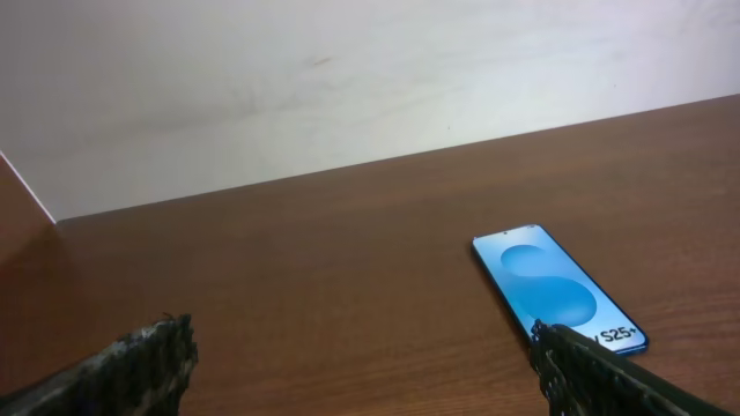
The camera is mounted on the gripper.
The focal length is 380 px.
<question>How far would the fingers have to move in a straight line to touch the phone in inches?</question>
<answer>From the fingertips, the distance to the phone comes to 10.3 in.</answer>
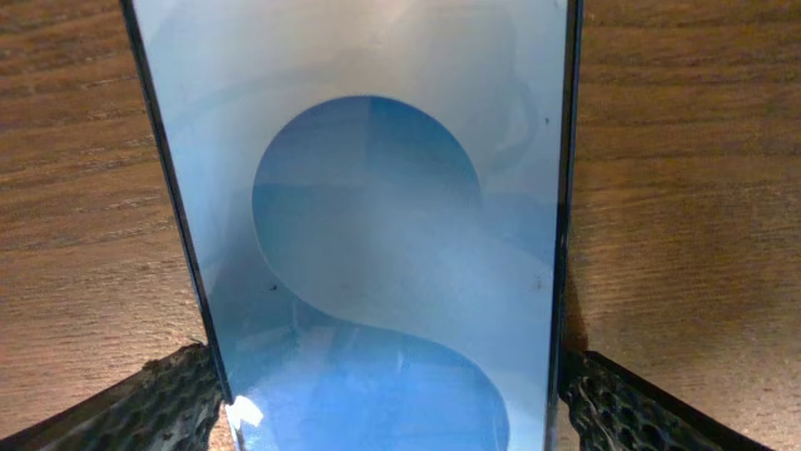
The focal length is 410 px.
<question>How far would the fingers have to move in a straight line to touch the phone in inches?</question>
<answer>From the fingertips, the distance to the phone comes to 2.3 in.</answer>
